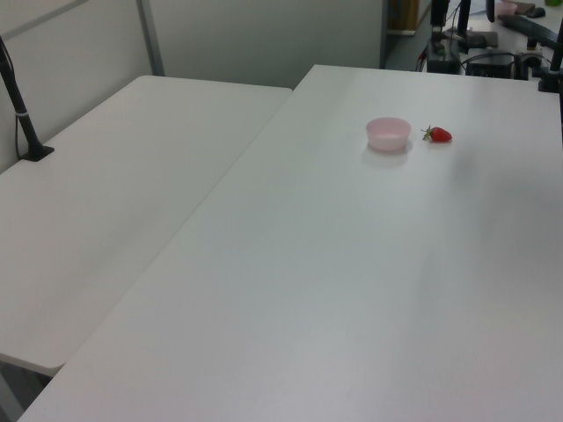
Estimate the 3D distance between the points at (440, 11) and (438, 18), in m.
0.128
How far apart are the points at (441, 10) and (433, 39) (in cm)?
7.1
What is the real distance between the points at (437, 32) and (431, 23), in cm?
3.5
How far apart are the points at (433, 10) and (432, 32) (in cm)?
6.1
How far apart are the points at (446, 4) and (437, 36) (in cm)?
6.6
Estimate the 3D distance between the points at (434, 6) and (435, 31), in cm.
5.9
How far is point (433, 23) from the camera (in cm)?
114.1
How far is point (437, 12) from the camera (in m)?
1.127
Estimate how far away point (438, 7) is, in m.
1.131
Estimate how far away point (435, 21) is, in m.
1.140
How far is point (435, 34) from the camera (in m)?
1.171
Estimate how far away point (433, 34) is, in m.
1.173
